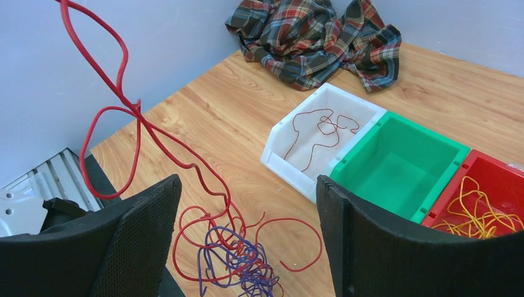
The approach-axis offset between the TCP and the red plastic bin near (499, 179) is 10.9 centimetres.
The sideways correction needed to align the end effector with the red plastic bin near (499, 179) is 31.7 centimetres to the right.
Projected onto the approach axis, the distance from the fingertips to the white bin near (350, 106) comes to 27.0 centimetres.
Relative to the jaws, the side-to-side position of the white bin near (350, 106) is 16.2 centimetres to the right.
